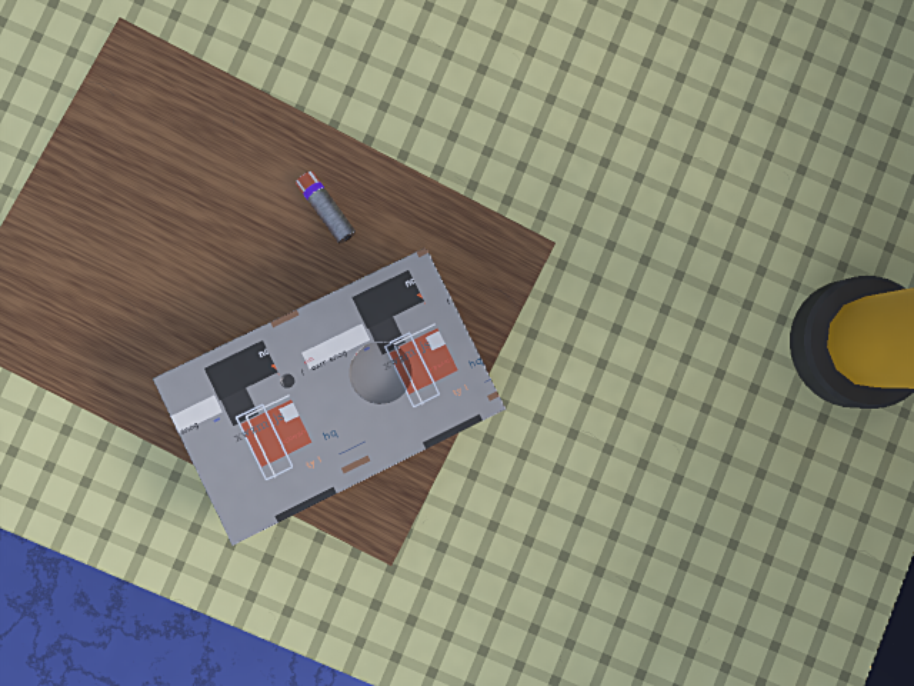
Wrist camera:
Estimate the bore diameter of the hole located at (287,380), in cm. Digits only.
0.9
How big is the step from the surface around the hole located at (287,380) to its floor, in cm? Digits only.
0.9
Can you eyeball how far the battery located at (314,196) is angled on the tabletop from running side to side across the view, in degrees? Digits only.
54
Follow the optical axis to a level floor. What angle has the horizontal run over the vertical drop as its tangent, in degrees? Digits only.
4
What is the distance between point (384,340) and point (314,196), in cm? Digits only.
12.1
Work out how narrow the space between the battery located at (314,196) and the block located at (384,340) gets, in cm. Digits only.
3.7
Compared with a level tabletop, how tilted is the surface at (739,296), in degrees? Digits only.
0
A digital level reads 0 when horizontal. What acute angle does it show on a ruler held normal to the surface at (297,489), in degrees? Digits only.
90
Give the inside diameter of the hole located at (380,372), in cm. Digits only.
3.7
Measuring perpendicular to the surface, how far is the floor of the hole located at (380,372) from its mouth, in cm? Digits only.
1.3
